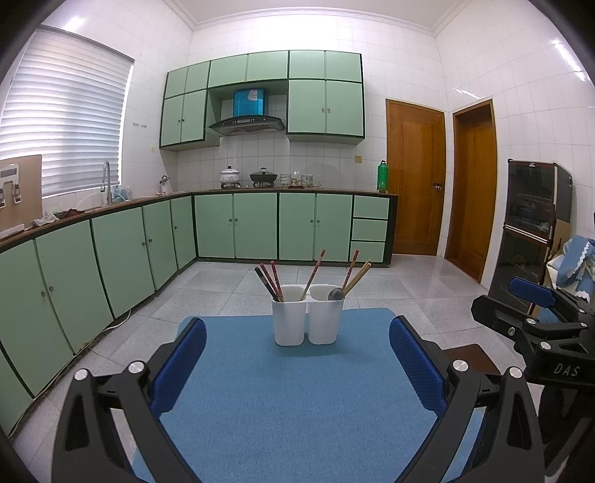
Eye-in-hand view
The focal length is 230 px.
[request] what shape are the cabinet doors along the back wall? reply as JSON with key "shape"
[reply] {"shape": "rectangular"}
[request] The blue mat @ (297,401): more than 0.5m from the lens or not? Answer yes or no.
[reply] no
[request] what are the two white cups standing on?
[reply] the blue table surface
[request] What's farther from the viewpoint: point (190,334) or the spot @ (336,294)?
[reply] the spot @ (336,294)
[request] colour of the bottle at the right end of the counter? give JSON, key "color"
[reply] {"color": "green"}
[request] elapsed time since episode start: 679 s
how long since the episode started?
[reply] 679 s
